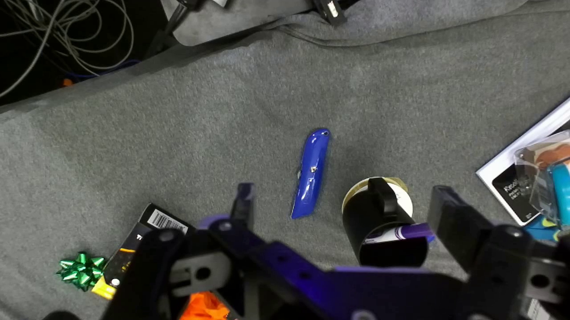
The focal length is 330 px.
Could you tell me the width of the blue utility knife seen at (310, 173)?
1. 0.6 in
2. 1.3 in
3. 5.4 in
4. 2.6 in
2. 1.3 in
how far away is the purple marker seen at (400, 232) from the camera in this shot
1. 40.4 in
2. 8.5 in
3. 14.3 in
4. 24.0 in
3. 14.3 in
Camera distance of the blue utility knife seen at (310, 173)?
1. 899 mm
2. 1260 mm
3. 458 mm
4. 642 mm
3. 458 mm
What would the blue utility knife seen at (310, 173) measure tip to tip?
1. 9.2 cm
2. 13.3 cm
2. 13.3 cm
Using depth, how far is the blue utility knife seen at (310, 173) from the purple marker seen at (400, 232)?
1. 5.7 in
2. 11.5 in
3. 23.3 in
1. 5.7 in
